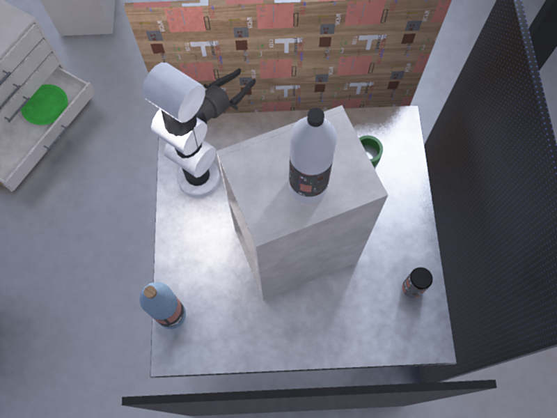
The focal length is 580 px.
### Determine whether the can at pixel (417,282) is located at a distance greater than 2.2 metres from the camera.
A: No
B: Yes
A

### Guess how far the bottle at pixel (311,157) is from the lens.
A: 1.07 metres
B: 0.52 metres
A

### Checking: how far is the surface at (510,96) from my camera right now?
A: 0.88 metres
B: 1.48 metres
B

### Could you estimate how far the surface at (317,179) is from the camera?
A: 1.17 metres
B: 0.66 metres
A

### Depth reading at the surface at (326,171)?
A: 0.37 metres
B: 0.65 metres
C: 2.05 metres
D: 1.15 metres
D

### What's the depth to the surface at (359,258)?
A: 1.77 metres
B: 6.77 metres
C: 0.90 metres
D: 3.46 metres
A

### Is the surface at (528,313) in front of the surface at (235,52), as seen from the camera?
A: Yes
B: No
A

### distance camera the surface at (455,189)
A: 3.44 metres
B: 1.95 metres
B

